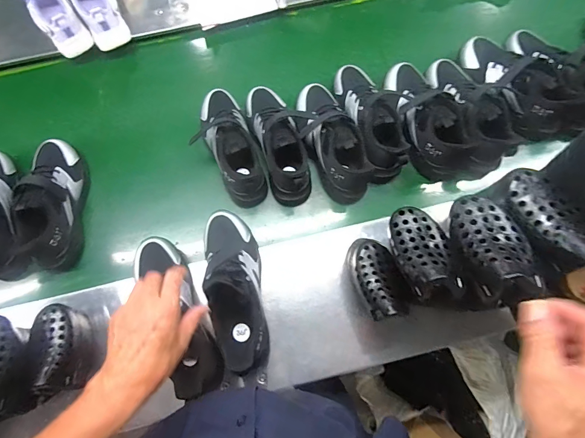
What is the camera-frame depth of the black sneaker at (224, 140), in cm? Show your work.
Opposite edges: (202, 106), (267, 194)
Real size across the line of sight ≈ 22.4 cm
Apparent size = √((267 − 202)² + (194 − 106)²) = 109 px
Focal length ≈ 340 px
Distance = focal length × real size / apparent size = 340 × 22.4 / 109 = 69.9 cm
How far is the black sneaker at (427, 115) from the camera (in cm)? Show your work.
Opposite edges: (407, 62), (449, 181)
Real size across the line of sight ≈ 25.8 cm
Apparent size = √((449 − 407)² + (181 − 62)²) = 126 px
Distance = focal length × real size / apparent size = 340 × 25.8 / 126 = 69.6 cm
